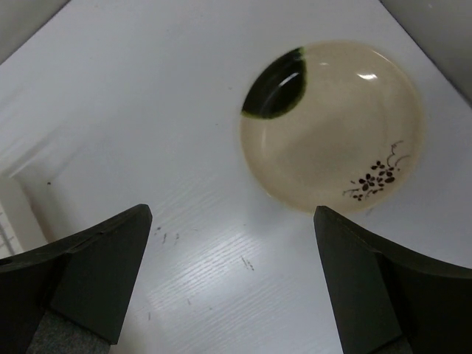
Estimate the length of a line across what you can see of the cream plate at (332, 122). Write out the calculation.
Actual span ~ 15.3 cm
Opposite edges: (240, 127), (422, 127)
Span in pixels = 422 - 240 = 182 px
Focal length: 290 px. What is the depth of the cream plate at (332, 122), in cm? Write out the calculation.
Depth = focal length * actual span / span in pixels = 290 * 15.3 / 182 = 24.4 cm
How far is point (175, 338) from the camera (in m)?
0.282
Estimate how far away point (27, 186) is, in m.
0.334
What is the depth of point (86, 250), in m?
0.090
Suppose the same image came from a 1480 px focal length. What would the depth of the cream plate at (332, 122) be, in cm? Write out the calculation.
Depth = focal length * actual span / span in pixels = 1480 * 15.3 / 182 = 124.4 cm
